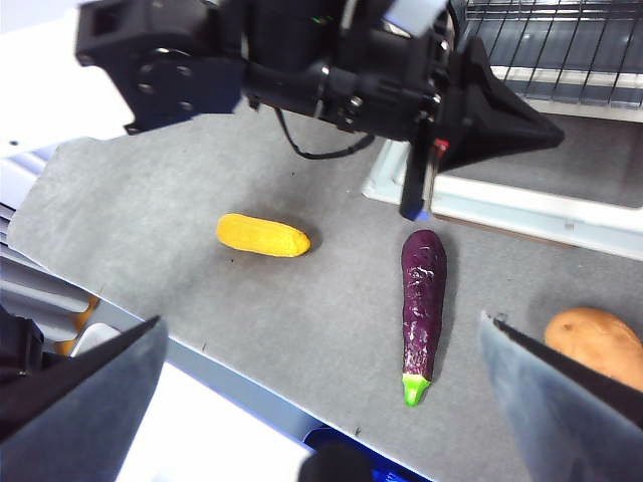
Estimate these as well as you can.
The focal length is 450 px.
Input: nearer the camera? the spot at [36, 226] or the spot at [386, 218]
Output: spot at [386, 218]
Input: nearer the camera? the spot at [7, 317] or the spot at [274, 28]
Output: spot at [274, 28]
Input: nearer the camera? the spot at [468, 255] or the spot at [238, 258]
Output: spot at [468, 255]
Input: In the actual world, the spot at [7, 317] is how far from the spot at [36, 226]? Use cm. Leave out the unit.
Output: 38.5
Input: What's the depth to the spot at [135, 454]? Use cm. Leave out the unit.
Output: 53.2
